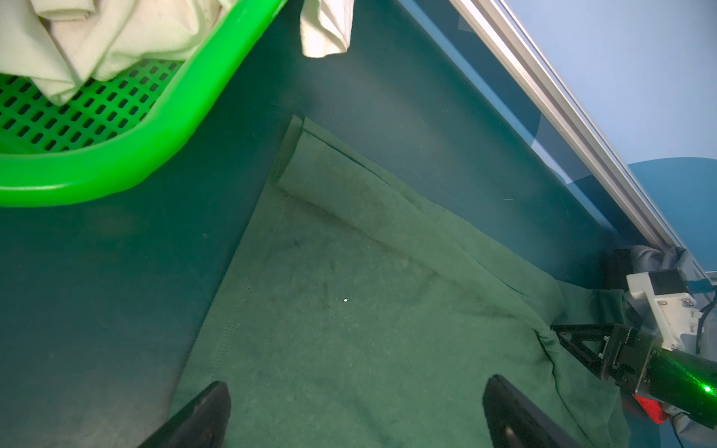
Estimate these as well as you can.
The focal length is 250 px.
Q1. How far are the fingers' ends from the cream-white t-shirt at pixel x=97, y=34?
[A] 14.6 cm
[B] 22.8 cm
[C] 6.0 cm
[D] 9.3 cm
A1. B

Q2. Left or right: which way must the jaws travel to line up with the bright green perforated basket at pixel x=116, y=170?
[A] right
[B] left
A2. B

Q3. Which direction along the image's vertical axis must the gripper shift to point at the bright green perforated basket at pixel x=116, y=170?
[A] down
[B] up
A3. B

